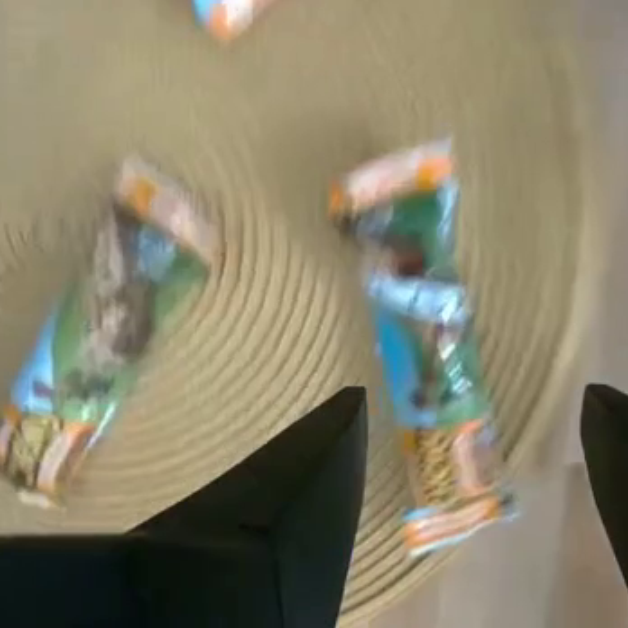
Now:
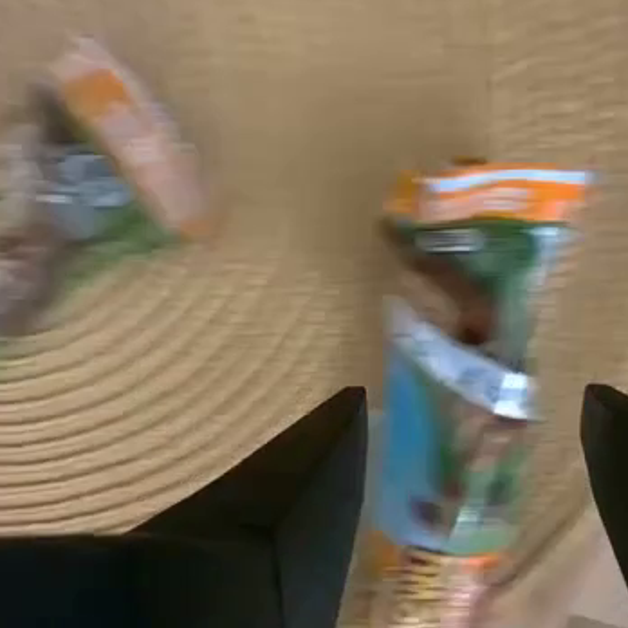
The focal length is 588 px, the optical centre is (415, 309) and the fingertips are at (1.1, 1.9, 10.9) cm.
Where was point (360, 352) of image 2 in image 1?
[352, 313]
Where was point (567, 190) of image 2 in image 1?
[441, 162]
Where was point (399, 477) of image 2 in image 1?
[397, 382]
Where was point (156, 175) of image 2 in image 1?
[189, 230]
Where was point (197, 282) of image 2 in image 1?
[236, 289]
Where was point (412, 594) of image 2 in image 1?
[429, 461]
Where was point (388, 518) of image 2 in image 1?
[399, 414]
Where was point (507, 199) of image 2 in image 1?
[404, 181]
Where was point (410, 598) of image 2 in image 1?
[429, 464]
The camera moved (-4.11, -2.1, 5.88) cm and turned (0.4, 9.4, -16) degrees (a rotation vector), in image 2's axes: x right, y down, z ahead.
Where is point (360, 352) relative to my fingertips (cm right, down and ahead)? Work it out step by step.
Same point in image 1: (352, 313)
Lens distortion: small
Corrected for the turn = (352, 313) rotated by (-0.4, -9.4, 16) degrees = (254, 285)
Shift in x = 254 - 360 = -106 px
Pixels from centre = 254 - 415 = -161 px
Depth = (focal length * move right - pixels from centre * move ahead) / shift = (588 * (-4.11) - (-161) * 5.88) / (-106) = (-2416.68 - (-946.68)) / (-106) = -1470 / (-106) = 13.9 cm
Right of the camera = (x - centre x) * depth / focal length = (360 - 415) * 13.9 / 588 = -1.3 cm
Down from the camera = (y - centre y) * depth / focal length = (352 - 309) * 13.9 / 588 = 1.0 cm
Offset = (right, down, depth) - fingertips = (-1.3, 1.0, 13.9) - (1.1, 1.9, 10.9) = (-2.4, -0.9, 3.0) cm
If I closed now, would that point be between the fingertips? no
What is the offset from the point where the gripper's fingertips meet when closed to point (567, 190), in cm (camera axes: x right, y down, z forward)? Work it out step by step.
Same point in image 1: (441, 162)
Lens distortion: small
Corrected for the turn = (441, 162) rotated by (-0.4, -9.4, 16) degrees = (385, 166)
Shift in x = 385 - 567 = -182 px
Pixels from centre = 385 - 415 = -30 px
Depth = (focal length * move right - pixels from centre * move ahead) / shift = (588 * (-4.11) - (-30) * 5.88) / (-182) = (-2416.68 - (-176.4)) / (-182) = -2240.28 / (-182) = 12.3 cm
Right of the camera = (x - centre x) * depth / focal length = (567 - 415) * 12.3 / 588 = 3.2 cm
Down from the camera = (y - centre y) * depth / focal length = (190 - 309) * 12.3 / 588 = -2.5 cm
Offset = (right, down, depth) - fingertips = (3.2, -2.5, 12.3) - (1.1, 1.9, 10.9) = (2.1, -4.4, 1.4) cm
If I closed now, would that point be between the fingertips? no
